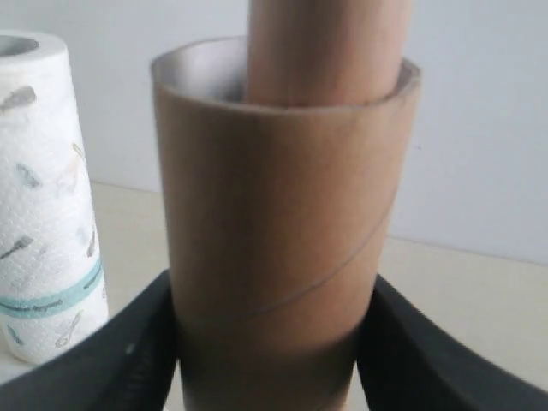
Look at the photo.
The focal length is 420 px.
Which one's further back, pixel (116, 247) or pixel (305, 85)? -> pixel (116, 247)
Which one's further back, pixel (470, 365) or pixel (343, 342)? -> pixel (343, 342)
What's the z-distance of pixel (386, 344) from the camera? -> about 9.1 cm
Estimate how far from the lens pixel (148, 390) is. -> about 8.7 cm
From the camera, how far is pixel (250, 396)? -> about 9.4 cm
Compute the norm of the vector from pixel (116, 247) to pixel (250, 396). -> about 43.0 cm
How far apart, point to point, are pixel (343, 342) and pixel (305, 85)? -> about 5.8 cm
